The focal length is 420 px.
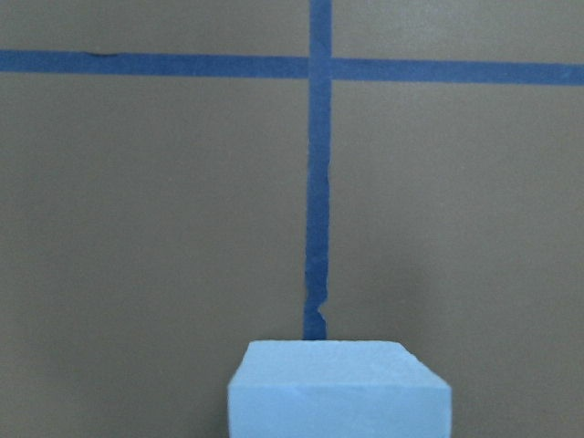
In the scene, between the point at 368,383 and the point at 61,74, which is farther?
the point at 61,74

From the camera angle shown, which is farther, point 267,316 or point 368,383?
point 267,316

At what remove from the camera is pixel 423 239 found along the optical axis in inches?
7.12

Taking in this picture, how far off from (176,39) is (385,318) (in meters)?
0.152

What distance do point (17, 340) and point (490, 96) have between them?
22.8 cm

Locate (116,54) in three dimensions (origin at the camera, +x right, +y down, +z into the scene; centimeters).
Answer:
(-7.8, -7.2, 18.6)

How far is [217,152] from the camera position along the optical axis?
0.183m

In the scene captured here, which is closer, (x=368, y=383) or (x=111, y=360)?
(x=368, y=383)

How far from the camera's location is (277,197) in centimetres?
18.2

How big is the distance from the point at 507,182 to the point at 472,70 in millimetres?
53

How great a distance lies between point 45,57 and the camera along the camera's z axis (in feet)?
0.609

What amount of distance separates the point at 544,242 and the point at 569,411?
0.233 feet

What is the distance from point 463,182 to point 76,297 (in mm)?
172

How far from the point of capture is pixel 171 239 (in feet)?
0.588

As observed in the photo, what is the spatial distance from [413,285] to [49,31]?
7.68 inches

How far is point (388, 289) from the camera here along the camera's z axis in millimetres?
179

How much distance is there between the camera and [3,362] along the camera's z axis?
0.174 meters

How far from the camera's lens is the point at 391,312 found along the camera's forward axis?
0.178 m

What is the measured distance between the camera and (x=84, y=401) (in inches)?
6.79

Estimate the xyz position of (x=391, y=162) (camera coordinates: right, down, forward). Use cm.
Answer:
(4.3, -2.4, 18.4)

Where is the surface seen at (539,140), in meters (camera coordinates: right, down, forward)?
(0.109, -0.034, 0.185)
